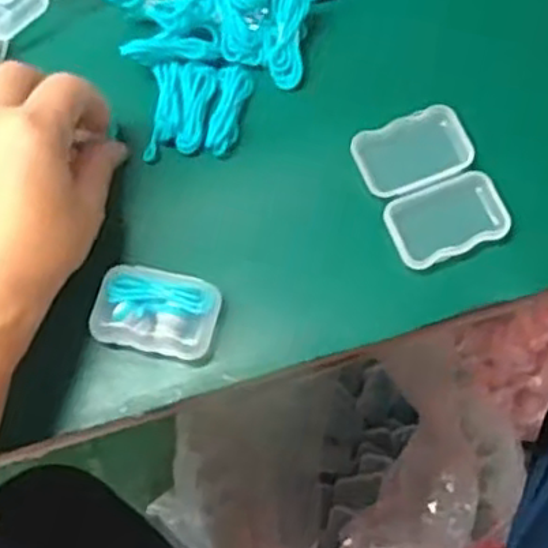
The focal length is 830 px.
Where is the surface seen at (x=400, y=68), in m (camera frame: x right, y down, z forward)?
(0.069, -0.112, 0.445)

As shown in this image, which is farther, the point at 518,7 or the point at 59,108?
the point at 518,7

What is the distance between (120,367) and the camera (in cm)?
38.7

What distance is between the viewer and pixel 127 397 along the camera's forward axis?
1.261 feet

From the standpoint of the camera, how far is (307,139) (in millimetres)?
430

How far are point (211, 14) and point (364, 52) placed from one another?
8.4 cm

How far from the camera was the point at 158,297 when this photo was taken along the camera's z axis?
1.269ft

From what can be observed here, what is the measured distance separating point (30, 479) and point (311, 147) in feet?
1.175

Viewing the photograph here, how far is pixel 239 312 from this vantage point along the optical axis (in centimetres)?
40.0

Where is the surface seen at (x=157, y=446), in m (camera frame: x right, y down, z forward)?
(-0.150, 0.225, 1.112)

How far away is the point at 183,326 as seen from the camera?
38.3 centimetres

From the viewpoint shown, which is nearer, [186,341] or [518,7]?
[186,341]

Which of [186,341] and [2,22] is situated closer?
[186,341]

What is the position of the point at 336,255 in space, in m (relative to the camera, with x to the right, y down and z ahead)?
(0.031, -0.009, 0.408)

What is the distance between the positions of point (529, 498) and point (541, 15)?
335 millimetres

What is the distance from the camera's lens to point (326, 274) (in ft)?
1.326

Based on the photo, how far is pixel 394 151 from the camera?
0.408m

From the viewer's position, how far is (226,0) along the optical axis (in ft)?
1.425

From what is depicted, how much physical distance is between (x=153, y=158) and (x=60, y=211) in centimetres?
8.3

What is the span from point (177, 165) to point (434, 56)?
0.152 m

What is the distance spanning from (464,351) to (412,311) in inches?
24.03
